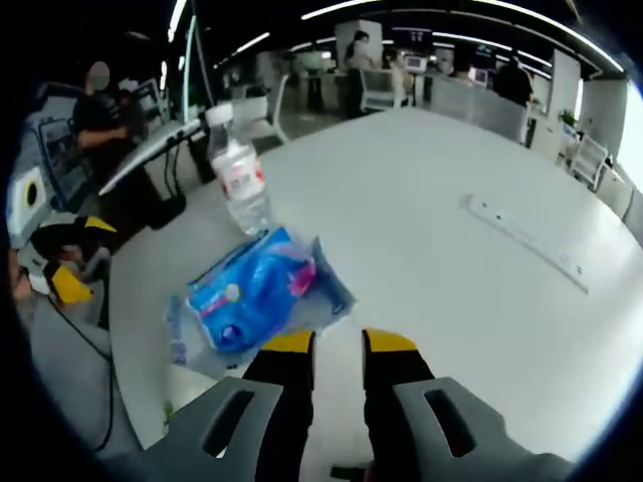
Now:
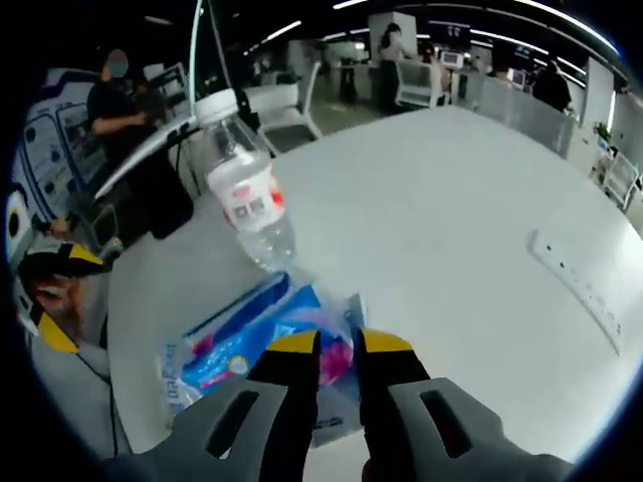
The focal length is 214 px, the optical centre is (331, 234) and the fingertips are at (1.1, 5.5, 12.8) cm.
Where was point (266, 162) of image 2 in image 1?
[252, 150]
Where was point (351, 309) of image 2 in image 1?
[314, 246]
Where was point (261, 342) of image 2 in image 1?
[250, 272]
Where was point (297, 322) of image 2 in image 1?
[275, 254]
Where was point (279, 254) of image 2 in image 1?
[260, 222]
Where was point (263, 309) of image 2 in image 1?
[250, 250]
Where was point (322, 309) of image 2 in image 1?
[292, 243]
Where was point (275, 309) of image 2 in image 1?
[259, 246]
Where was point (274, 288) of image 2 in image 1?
[257, 240]
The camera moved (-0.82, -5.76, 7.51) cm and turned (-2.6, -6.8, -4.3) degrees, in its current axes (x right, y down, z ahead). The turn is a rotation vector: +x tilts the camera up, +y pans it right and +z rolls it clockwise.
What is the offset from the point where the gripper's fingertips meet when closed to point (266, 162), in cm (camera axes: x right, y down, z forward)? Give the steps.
Match in image 1: (252, 150)
Lens distortion: too large to triangulate
Depth: about 15.0 cm
Right of the camera: about -4.9 cm
Down from the camera: about -5.5 cm
From the fingertips = (right, down, depth) - fingertips = (-4.9, -5.5, 15.0) - (1.1, 5.5, 12.8) = (-6.0, -11.0, 2.2) cm
Between the fingers? no
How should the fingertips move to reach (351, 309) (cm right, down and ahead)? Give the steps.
Match in image 1: (314, 246)
Lens distortion: small
Without the rotation = (314, 246) rotated by (2.6, 6.8, 4.3) degrees = (339, 236)
Shift in y = 236 - 309 = -73 px
Pixels from centre = 236 - 234 = 2 px
Depth = (focal length * move down - pixels from centre * move ahead) / shift = (214 * (-5.76) - 2 * 7.51) / (-73) = (-1232.64 - 15.02) / (-73) = -1247.66 / (-73) = 17.1 cm
Right of the camera: about 1.7 cm
Down from the camera: about 6.2 cm
From the fingertips = (right, down, depth) - fingertips = (1.7, 6.2, 17.1) - (1.1, 5.5, 12.8) = (0.6, 0.7, 4.3) cm
Between the fingers? no
